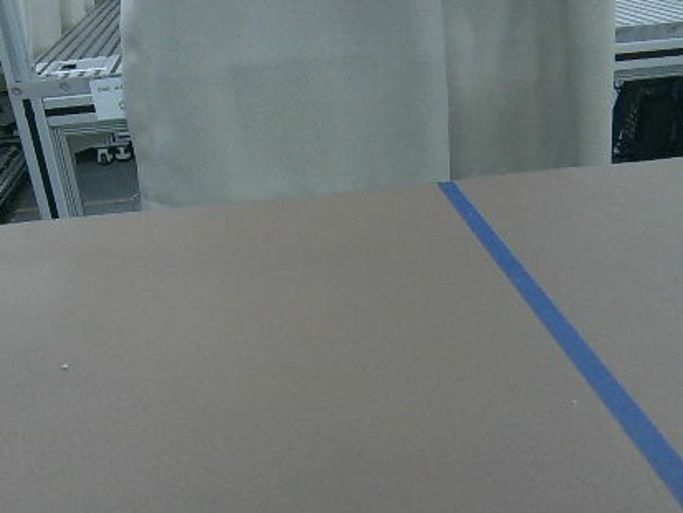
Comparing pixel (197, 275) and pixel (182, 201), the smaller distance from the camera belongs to pixel (197, 275).
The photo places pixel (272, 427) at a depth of 26.4 cm.
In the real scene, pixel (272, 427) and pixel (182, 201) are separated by 79.5 cm, point to point.
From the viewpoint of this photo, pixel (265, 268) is 38.0 cm away.
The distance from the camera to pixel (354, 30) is 95.3 cm.
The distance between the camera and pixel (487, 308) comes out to 33.1 cm.
